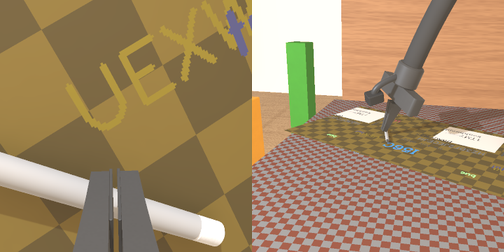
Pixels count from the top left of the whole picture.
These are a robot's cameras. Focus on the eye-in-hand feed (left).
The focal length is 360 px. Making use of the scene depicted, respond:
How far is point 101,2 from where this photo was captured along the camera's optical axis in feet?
0.30

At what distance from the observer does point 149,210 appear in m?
0.10

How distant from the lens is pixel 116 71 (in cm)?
9.6

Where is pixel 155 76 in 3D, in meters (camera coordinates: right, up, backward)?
(0.008, 0.014, -0.100)

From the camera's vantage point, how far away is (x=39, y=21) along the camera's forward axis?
87 millimetres

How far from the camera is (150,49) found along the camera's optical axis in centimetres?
9.8

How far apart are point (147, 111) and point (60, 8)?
36 millimetres

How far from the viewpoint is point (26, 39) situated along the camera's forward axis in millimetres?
87

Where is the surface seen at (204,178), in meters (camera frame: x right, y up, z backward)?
(0.025, -0.017, -0.114)

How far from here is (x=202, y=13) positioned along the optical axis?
0.327 feet

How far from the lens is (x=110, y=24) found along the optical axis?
93 mm

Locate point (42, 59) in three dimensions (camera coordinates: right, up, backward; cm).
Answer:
(-2.1, 1.7, -8.9)

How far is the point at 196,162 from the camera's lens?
111mm
